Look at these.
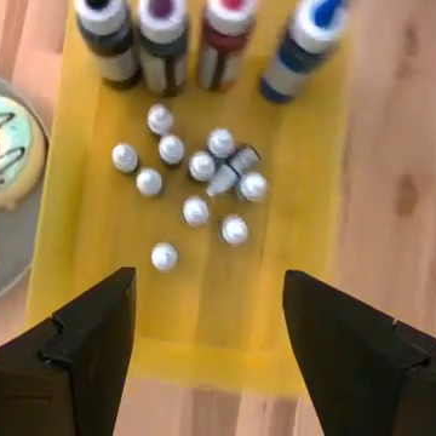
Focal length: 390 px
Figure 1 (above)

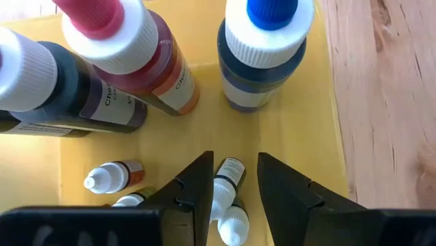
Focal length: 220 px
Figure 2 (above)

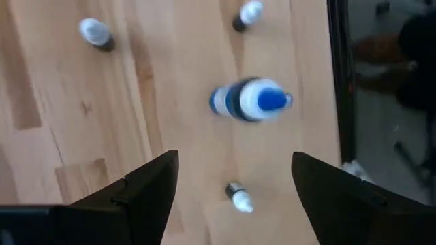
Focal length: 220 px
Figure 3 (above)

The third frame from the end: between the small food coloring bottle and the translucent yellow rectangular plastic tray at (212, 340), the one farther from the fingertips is the translucent yellow rectangular plastic tray.
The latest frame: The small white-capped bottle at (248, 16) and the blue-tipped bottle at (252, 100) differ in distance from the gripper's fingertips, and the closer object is the blue-tipped bottle.
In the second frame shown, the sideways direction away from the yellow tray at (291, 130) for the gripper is left.
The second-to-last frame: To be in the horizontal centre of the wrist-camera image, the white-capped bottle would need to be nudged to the right.
